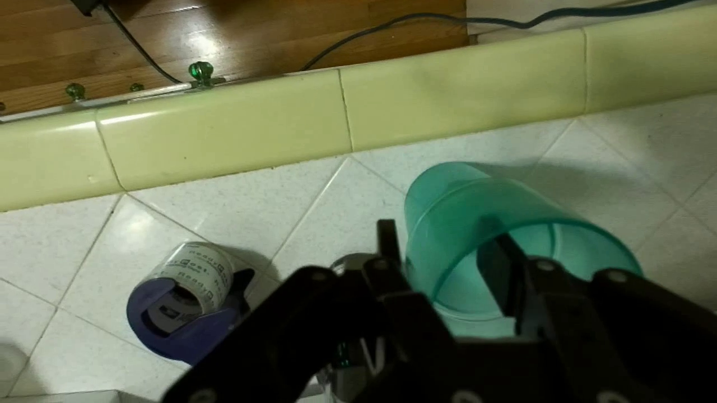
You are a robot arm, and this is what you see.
Q1. how far is the surface at [282, 65] from the small purple-lidded can near [182, 303] in real life
(in centimetres)
A1. 97.6 cm.

Q2. How much extra distance from the camera does the surface at [653, 253] have compared with the surface at [403, 75] (centimetres)?
A2. 5.4 cm.

Q3. Please tell me the depth of the small purple-lidded can near [182, 303] as seen from the camera. (in centimetres)
A3. 25.8 cm.

Q4. how much further is the surface at [282, 65] than the surface at [333, 147] from the cam
(in centimetres)
A4. 85.2 cm.

